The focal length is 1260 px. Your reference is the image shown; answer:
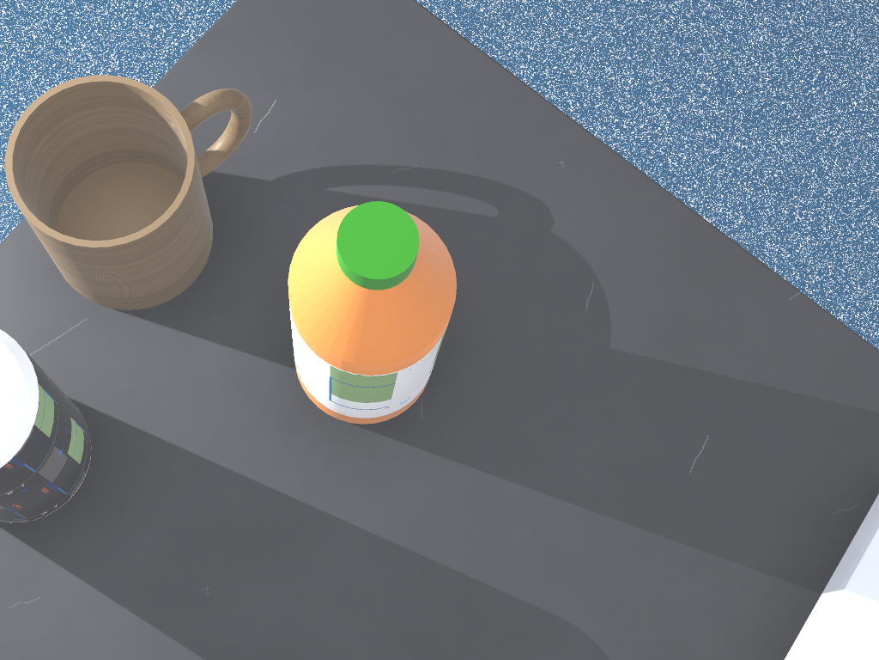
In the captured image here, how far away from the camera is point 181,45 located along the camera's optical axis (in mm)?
1381

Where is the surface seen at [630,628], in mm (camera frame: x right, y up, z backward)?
(91, -142, -596)

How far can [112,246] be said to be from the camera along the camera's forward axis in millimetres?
527

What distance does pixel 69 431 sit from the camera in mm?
542

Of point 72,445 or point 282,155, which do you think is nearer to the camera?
point 72,445

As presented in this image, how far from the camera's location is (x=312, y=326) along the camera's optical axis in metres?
0.493

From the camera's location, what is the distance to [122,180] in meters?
0.629

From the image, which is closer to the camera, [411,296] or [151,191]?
[411,296]

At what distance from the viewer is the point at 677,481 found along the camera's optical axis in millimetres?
617

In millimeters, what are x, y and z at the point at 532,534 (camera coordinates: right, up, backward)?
(45, -99, -604)

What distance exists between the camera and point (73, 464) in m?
0.559

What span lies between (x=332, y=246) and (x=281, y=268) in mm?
154

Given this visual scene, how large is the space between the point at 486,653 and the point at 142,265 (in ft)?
0.783

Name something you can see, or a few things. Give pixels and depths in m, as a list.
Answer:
- bottle (369,310): 0.476 m

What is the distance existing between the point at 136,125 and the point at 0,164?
2.656ft

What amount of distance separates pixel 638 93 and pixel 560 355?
0.850 metres

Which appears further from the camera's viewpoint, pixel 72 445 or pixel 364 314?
pixel 72 445

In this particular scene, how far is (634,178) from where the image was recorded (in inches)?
25.93
